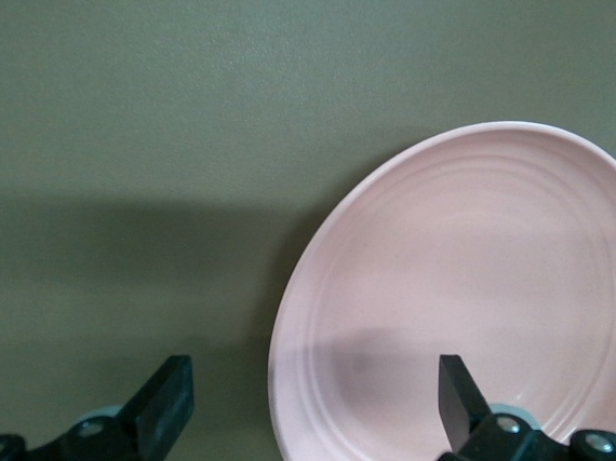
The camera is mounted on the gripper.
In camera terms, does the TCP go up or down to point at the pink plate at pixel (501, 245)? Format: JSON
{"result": "up"}
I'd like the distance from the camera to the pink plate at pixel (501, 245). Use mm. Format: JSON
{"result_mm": 200}
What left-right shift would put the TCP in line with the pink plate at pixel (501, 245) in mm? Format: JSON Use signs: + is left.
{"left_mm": -86}
